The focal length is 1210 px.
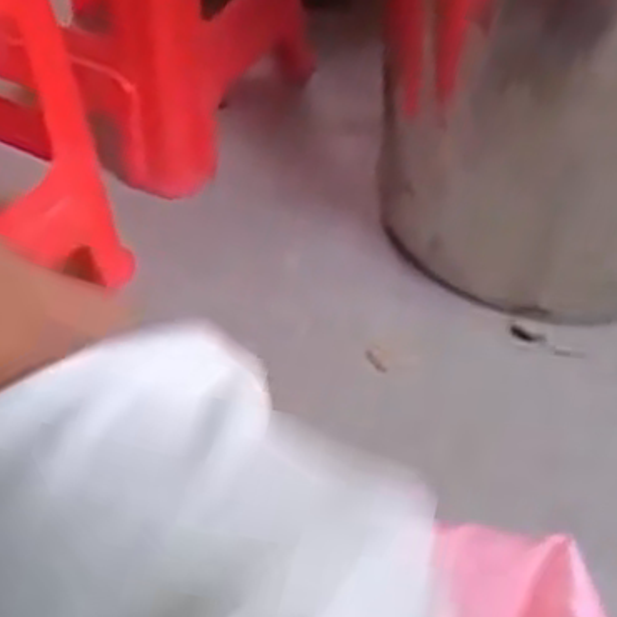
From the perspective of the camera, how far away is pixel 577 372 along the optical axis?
1306 mm

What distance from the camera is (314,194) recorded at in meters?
1.76

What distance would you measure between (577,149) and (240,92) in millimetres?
610

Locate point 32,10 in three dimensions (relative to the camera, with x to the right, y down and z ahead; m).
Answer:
(-0.293, -0.316, 1.284)

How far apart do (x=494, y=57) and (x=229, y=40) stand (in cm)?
38.6

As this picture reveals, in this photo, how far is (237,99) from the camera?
1.73 metres

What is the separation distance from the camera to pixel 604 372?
1.30 metres

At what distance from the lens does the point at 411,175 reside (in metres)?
1.38

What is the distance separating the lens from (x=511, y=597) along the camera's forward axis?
49.1 cm

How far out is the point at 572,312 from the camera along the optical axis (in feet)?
4.39

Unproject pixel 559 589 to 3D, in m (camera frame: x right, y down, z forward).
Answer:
(0.101, 0.112, 0.485)

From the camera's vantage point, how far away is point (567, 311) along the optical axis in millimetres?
1337

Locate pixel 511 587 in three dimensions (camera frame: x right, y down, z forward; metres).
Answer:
(0.082, 0.113, 0.493)

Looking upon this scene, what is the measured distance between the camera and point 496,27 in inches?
58.54
